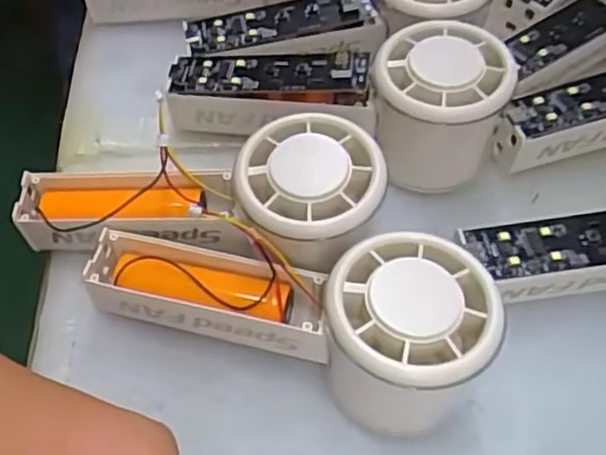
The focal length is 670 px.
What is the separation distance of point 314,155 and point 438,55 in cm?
8.2

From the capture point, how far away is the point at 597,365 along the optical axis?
0.972 ft

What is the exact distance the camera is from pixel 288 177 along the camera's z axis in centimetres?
25.6

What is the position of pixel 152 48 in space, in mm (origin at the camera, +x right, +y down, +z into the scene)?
(-83, -99, 359)

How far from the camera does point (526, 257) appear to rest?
282mm

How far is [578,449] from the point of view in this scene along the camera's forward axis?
280 millimetres

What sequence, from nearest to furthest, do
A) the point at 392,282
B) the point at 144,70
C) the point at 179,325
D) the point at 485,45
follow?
1. the point at 392,282
2. the point at 179,325
3. the point at 485,45
4. the point at 144,70

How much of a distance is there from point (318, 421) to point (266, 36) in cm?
18.1

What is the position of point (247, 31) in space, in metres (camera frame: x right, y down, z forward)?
(-0.027, -0.097, 0.329)

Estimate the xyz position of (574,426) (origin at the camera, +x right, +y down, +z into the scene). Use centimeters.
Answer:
(10.4, 7.7, 28.4)

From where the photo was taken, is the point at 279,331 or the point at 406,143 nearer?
the point at 279,331

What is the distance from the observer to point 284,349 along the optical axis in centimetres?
26.4

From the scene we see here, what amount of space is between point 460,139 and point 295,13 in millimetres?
102

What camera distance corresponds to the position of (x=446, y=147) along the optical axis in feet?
1.046

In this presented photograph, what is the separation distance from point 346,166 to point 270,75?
73mm

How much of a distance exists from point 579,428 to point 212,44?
0.756 feet

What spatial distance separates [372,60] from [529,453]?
0.566 ft

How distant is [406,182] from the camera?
32.6cm

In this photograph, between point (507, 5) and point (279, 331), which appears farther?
point (507, 5)

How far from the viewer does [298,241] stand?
0.820 feet

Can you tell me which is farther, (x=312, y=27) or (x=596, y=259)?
(x=312, y=27)

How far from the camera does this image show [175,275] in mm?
265

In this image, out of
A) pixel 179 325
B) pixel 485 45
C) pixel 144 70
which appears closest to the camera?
pixel 179 325
